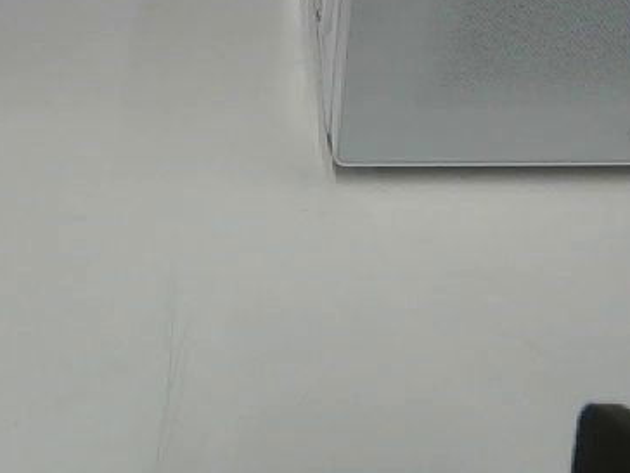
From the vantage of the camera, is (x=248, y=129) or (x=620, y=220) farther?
(x=248, y=129)

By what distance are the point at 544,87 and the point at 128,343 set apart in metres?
0.274

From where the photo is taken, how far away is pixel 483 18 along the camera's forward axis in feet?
1.534

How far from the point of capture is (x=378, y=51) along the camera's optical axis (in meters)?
0.476

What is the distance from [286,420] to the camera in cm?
42.7

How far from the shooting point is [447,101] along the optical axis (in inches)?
19.95

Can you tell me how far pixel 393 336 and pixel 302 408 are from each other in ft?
0.225

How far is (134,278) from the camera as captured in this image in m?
0.490

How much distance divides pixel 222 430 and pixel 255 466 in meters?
0.026

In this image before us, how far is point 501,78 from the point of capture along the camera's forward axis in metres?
0.497

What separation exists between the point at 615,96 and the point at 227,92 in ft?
0.844

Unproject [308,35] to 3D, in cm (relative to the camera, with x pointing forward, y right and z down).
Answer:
(67.2, -0.5, -15.5)

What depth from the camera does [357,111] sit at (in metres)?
0.510

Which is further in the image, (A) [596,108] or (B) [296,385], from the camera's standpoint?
(A) [596,108]

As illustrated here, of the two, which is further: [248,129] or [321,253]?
[248,129]

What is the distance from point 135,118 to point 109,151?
0.126 ft

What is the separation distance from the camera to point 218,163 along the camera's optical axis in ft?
1.848

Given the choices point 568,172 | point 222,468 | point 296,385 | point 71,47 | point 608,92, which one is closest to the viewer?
point 222,468

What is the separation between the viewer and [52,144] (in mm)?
570

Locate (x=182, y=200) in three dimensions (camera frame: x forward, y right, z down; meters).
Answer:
(0.537, -0.084, -0.023)

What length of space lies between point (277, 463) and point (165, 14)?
1.352 ft

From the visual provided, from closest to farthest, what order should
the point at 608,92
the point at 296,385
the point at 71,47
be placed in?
the point at 296,385
the point at 608,92
the point at 71,47

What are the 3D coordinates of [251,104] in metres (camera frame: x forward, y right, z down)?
(0.609, -0.045, -0.093)
